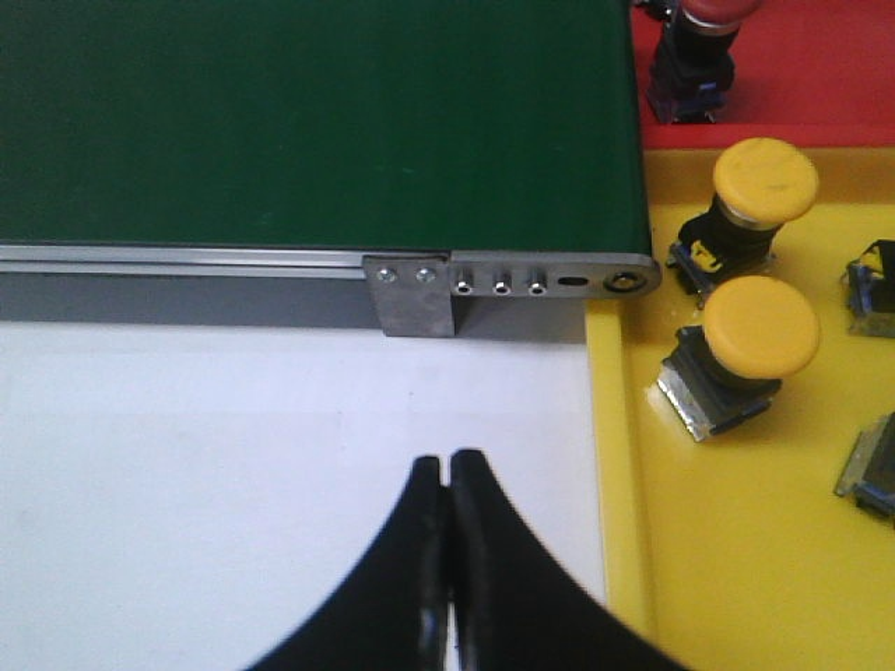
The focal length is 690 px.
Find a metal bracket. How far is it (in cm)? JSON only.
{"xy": [409, 285], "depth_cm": 28.1}
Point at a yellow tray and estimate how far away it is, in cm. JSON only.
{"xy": [744, 566], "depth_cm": 27.4}
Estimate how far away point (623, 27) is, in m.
0.315
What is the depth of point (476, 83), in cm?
30.3
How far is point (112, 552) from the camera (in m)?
0.290
